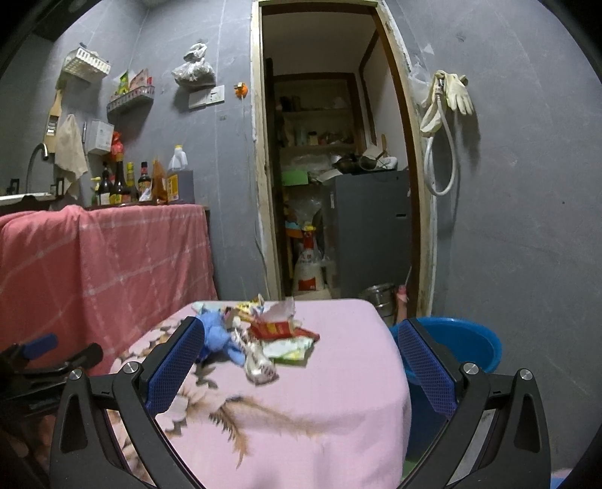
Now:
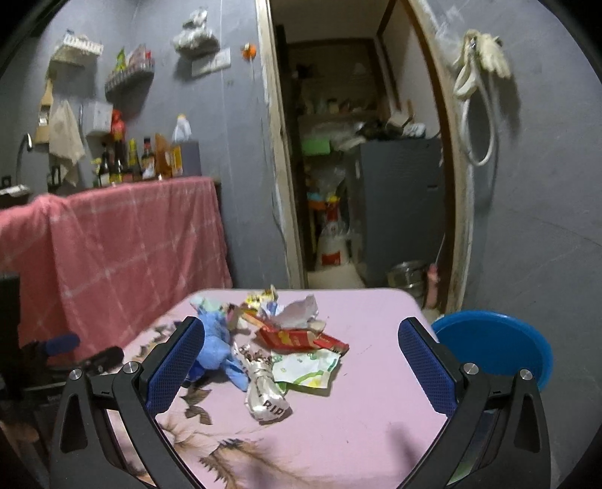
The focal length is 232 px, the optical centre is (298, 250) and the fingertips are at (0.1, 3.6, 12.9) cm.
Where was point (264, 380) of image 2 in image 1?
[258, 353]
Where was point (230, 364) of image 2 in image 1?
[231, 346]
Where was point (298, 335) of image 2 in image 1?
[281, 324]
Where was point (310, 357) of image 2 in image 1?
[291, 341]
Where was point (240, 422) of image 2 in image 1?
[241, 385]
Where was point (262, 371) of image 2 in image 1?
[256, 348]
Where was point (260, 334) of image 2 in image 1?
[251, 329]
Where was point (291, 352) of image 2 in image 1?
[276, 339]
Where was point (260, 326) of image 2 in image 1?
[251, 322]
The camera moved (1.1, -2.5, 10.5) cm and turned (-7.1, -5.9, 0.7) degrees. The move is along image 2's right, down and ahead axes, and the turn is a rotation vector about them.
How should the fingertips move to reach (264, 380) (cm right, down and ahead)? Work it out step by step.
In image 1: (258, 353)
Lens distortion: too large to triangulate
Depth by eye ~ 19.7 cm
Right of the camera ~ -3.3 cm
Down from the camera ~ 12.6 cm
From the fingertips = (right, down, depth) - fingertips = (-3.3, 12.6, 19.7) - (0.1, 3.6, 12.9) = (-3.4, 9.0, 6.8) cm
Between the fingers? no
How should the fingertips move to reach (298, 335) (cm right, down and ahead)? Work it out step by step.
In image 1: (281, 324)
Lens distortion: small
Corrected for the turn = (281, 324) rotated by (7.1, 5.9, -0.7) degrees = (306, 293)
Shift in y = 293 - 335 = -42 px
Pixels from centre = 293 - 250 = 43 px
Depth = (focal length * move down - pixels from centre * move ahead) / shift = (232 * (-2.5) - 43 * 10.5) / (-42) = (-580 - 451.5) / (-42) = -1031.5 / (-42) = 24.6 cm
Right of the camera ~ 0.0 cm
Down from the camera ~ 9.4 cm
From the fingertips = (right, down, depth) - fingertips = (0.0, 9.4, 24.6) - (0.1, 3.6, 12.9) = (-0.1, 5.8, 11.7) cm
Between the fingers? no
